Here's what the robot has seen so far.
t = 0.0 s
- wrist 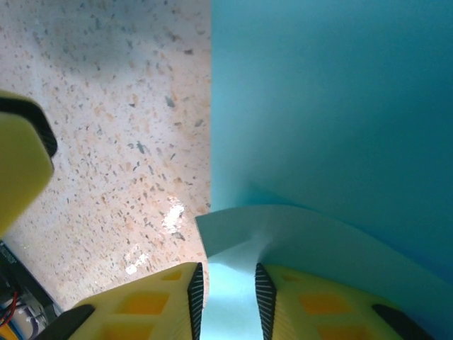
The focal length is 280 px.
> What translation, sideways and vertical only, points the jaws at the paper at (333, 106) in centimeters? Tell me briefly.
Correction is 2.1 centimeters right and 5.9 centimeters up.
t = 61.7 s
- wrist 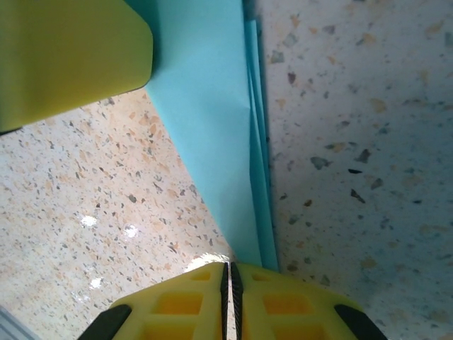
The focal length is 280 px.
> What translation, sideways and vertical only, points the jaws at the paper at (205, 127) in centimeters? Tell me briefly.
Slide 0.8 centimeters left and 4.9 centimeters up.
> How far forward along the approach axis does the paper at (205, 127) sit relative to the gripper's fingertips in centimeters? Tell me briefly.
I'd say 0.7 centimeters.
